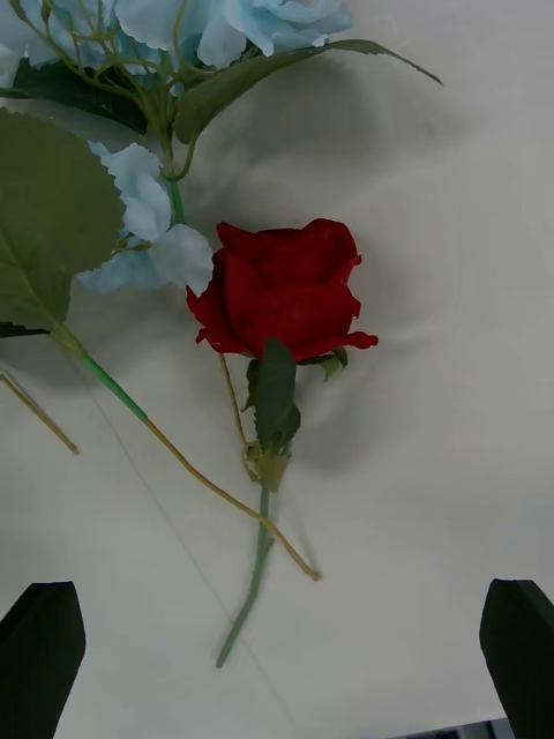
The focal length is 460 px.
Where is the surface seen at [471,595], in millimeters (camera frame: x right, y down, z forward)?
(122, 136, 273)

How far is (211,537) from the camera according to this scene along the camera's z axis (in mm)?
302

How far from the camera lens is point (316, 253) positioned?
0.189 meters

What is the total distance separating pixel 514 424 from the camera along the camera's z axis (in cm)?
24.0

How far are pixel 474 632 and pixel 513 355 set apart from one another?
178mm

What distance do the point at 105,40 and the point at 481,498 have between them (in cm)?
29.1

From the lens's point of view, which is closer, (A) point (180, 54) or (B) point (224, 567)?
(A) point (180, 54)

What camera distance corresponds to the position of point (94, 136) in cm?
24.5

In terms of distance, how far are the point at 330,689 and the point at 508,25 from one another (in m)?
0.399

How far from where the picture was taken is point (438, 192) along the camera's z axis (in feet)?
0.714

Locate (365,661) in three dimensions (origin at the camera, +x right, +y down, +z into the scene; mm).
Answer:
(64, 196, 303)

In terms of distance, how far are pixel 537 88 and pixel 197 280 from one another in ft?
0.565

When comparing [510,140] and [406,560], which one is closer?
[510,140]

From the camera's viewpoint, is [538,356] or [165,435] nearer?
[538,356]

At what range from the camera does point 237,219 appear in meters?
0.242

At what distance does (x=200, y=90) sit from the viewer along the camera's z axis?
17.7 cm

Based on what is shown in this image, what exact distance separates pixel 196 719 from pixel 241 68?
0.432 meters

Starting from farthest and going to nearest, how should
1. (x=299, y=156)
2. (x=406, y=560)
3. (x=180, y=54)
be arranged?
(x=406, y=560) > (x=299, y=156) > (x=180, y=54)

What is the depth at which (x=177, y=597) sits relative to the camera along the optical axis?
323mm

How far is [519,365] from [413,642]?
0.192 metres

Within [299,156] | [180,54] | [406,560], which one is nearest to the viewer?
[180,54]

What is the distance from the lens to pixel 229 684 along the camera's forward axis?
336 millimetres

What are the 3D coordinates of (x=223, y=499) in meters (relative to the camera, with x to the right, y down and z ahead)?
(-0.031, 0.082, 0.291)
